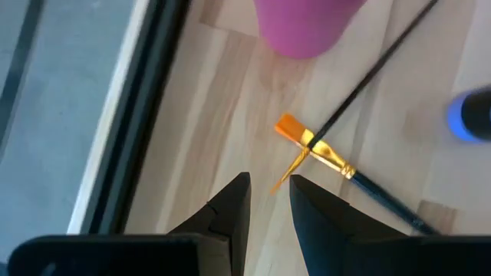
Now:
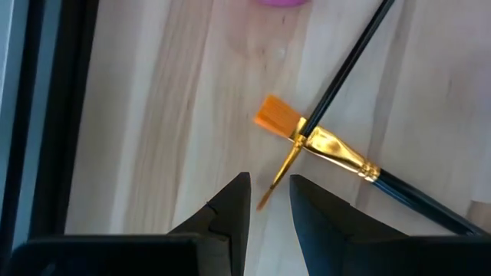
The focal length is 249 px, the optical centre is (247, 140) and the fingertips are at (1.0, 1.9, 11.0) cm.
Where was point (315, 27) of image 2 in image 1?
[319, 73]
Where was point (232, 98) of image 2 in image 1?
[259, 114]
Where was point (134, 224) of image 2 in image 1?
[178, 211]
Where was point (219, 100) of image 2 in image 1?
[250, 114]
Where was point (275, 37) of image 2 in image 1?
[291, 78]
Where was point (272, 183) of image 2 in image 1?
[282, 177]
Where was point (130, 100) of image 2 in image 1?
[190, 110]
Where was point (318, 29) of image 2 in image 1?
[320, 74]
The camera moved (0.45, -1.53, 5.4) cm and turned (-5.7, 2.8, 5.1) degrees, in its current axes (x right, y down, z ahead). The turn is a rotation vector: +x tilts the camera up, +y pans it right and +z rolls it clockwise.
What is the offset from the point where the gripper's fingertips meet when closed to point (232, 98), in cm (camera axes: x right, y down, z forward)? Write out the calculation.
Same point in image 1: (259, 114)
Lens distortion: small
With the camera's turn undone = (259, 114) rotated by (5.7, -2.8, -5.1) degrees = (243, 88)
Shift in x = 243 - 232 = 11 px
Pixels from centre = 243 - 247 = -4 px
Depth = (focal length * move right - pixels from centre * move ahead) / shift = (249 * 0.45 - (-4) * 5.4) / 11 = (112.05 - (-21.6)) / 11 = 133.65 / 11 = 12.2 cm
Right of the camera = (x - centre x) * depth / focal length = (232 - 247) * 12.2 / 249 = -0.7 cm
Down from the camera = (y - centre y) * depth / focal length = (98 - 140) * 12.2 / 249 = -2.1 cm
Offset = (right, down, depth) - fingertips = (-0.7, -2.1, 12.2) - (1.0, 1.9, 11.0) = (-1.7, -4.0, 1.2) cm
Would closing now pinch that exact spot? no
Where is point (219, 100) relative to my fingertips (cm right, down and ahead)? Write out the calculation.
Same point in image 1: (250, 114)
Lens distortion: small
With the camera's turn undone = (250, 114) rotated by (5.7, -2.8, -5.1) degrees = (234, 89)
Shift in x = 234 - 219 = 15 px
Pixels from centre = 234 - 247 = -13 px
Depth = (focal length * move right - pixels from centre * move ahead) / shift = (249 * 0.45 - (-13) * 5.4) / 15 = (112.05 - (-70.2)) / 15 = 182.25 / 15 = 12.2 cm
Right of the camera = (x - centre x) * depth / focal length = (219 - 247) * 12.2 / 249 = -1.4 cm
Down from the camera = (y - centre y) * depth / focal length = (100 - 140) * 12.2 / 249 = -2.0 cm
Offset = (right, down, depth) - fingertips = (-1.4, -2.0, 12.2) - (1.0, 1.9, 11.0) = (-2.4, -3.9, 1.2) cm
Would closing now pinch that exact spot? no
